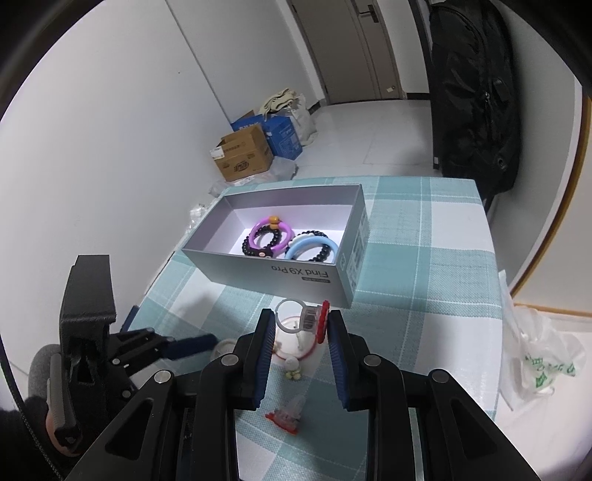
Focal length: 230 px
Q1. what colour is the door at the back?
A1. The door is grey-brown.

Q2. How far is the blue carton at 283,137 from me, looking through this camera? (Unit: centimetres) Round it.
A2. That's 122 centimeters.

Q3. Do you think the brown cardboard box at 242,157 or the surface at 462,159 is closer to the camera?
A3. The surface at 462,159, it seems.

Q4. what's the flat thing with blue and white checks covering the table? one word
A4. tablecloth

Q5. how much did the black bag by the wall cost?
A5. can't tell from the photo

